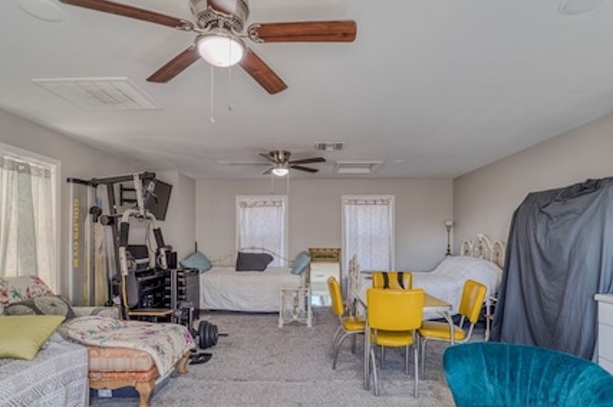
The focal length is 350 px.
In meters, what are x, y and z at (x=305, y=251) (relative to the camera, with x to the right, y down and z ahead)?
(-0.03, 1.00, 6.90)

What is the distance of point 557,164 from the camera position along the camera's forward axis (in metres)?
3.93

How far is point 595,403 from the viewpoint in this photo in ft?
4.21

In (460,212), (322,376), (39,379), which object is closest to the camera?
(39,379)

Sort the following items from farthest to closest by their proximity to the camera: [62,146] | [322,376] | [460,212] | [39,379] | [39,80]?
[460,212], [62,146], [322,376], [39,80], [39,379]

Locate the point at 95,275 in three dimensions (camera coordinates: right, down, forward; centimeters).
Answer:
(-262, 92, 426)

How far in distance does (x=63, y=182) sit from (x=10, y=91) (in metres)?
1.32

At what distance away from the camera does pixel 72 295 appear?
3962mm

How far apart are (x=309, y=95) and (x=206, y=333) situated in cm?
282

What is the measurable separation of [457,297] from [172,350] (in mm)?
3573

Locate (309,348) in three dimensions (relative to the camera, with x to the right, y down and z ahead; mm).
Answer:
(34, 1765, 4018)

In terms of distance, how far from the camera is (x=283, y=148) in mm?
4478

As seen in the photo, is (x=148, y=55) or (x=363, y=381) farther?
(x=363, y=381)

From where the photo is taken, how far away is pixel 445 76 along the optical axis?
2.59 metres

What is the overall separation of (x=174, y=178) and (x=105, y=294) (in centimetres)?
251

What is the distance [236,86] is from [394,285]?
9.04 ft

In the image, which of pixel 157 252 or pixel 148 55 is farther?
pixel 157 252

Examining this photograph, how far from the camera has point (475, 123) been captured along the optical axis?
11.9ft

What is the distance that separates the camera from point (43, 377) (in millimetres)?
1994

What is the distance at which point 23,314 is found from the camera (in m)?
2.54

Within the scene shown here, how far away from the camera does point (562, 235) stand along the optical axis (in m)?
3.19

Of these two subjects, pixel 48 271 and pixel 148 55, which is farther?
pixel 48 271

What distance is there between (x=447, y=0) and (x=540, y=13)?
522 mm
